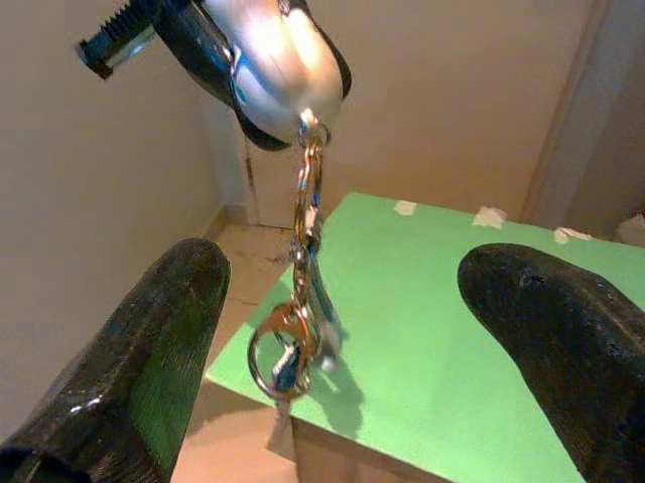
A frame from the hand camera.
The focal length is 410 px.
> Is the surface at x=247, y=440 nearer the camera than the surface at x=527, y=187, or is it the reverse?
surface at x=247, y=440
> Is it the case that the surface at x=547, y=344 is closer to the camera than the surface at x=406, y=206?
Yes.
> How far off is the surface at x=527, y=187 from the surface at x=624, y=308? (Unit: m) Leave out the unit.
1.093
